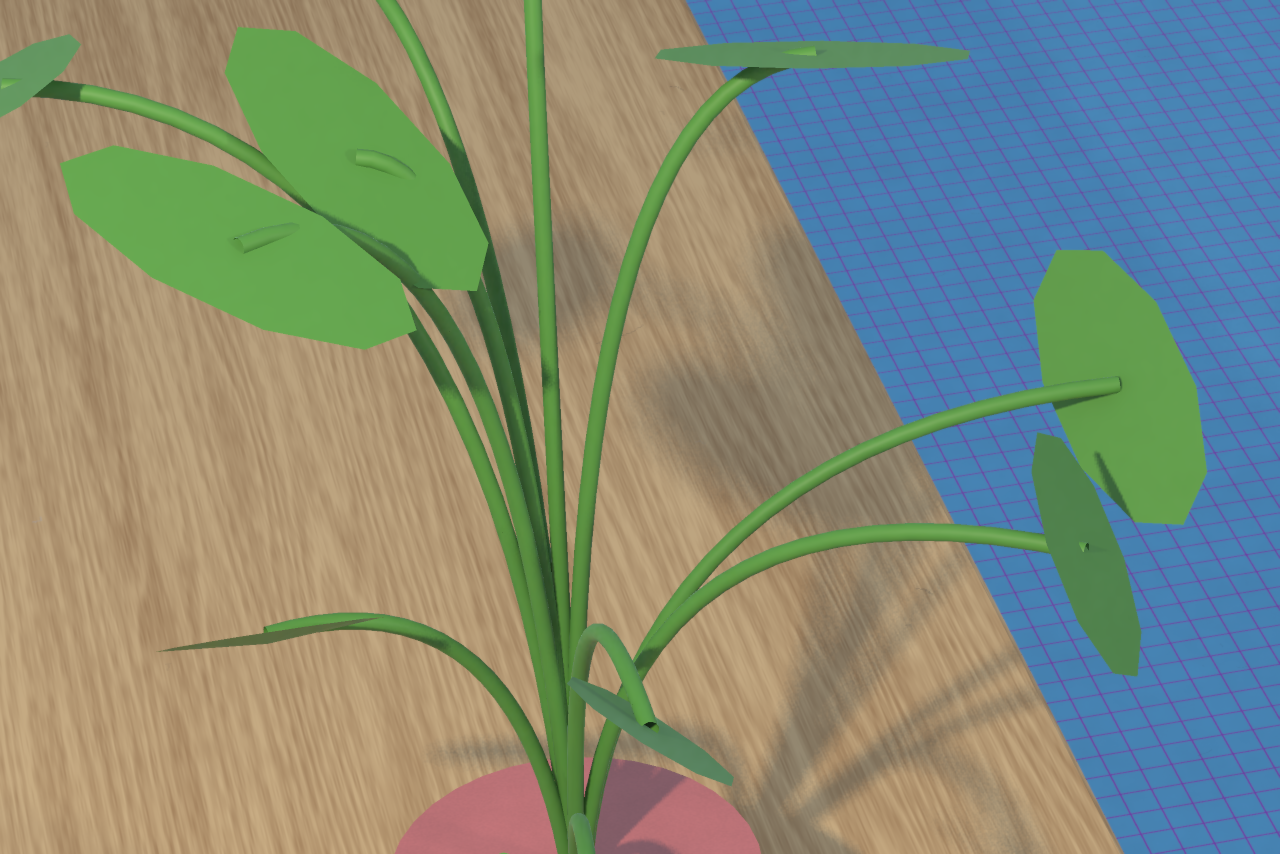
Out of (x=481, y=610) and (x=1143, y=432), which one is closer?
(x=1143, y=432)

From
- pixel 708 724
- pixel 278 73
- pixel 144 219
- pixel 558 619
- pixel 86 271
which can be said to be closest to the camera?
pixel 144 219

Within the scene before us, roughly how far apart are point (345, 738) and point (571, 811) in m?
0.211

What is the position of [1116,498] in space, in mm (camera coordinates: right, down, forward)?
(108, 16, 974)

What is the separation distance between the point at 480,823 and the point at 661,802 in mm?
45

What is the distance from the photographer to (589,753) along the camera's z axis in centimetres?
121.0

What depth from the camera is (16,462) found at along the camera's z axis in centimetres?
134.3

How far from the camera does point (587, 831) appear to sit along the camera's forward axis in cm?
96.6

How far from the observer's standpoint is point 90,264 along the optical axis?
144.1 cm

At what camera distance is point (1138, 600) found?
2537mm

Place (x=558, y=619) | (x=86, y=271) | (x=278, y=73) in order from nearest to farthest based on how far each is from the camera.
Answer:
(x=278, y=73) → (x=558, y=619) → (x=86, y=271)

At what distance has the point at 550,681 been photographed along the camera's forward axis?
1001 mm

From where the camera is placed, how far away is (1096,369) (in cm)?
98.7

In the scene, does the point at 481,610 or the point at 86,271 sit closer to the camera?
the point at 481,610

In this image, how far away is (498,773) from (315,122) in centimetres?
21.1

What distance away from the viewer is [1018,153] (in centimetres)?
297.9

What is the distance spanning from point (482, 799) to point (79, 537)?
0.283 metres

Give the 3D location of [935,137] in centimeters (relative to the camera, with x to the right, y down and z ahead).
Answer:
(20.7, -20.2, 300.1)

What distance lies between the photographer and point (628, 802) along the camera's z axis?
1061mm

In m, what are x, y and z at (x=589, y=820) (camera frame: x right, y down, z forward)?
(-0.012, 0.094, 1.025)

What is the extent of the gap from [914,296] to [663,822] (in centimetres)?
179.1

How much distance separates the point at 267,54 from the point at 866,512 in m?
0.412

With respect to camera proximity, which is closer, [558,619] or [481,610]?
[558,619]
